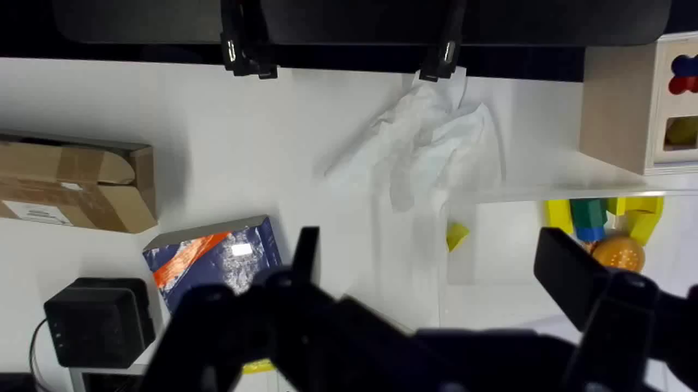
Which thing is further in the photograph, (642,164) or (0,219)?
(0,219)

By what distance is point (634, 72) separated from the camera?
451 mm

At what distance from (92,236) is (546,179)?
2.265 feet

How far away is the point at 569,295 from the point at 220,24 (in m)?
0.382

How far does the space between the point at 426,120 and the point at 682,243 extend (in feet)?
1.395

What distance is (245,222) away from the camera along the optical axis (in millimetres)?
572

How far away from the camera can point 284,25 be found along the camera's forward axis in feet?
1.282

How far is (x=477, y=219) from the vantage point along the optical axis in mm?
601

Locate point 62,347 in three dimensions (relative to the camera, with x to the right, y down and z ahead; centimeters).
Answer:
(-43.0, 22.3, 59.7)

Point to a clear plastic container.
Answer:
[545,194]

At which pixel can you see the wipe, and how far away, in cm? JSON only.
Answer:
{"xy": [436, 136], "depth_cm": 56.6}

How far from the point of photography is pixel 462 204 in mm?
595

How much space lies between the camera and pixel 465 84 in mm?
547

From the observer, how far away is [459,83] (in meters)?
0.546

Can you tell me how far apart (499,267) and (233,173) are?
16.85 inches

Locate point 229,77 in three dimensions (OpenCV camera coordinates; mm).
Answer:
(-168, -166, 552)

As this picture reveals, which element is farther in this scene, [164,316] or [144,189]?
[164,316]

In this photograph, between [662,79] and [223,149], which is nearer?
[662,79]

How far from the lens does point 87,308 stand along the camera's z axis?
572mm
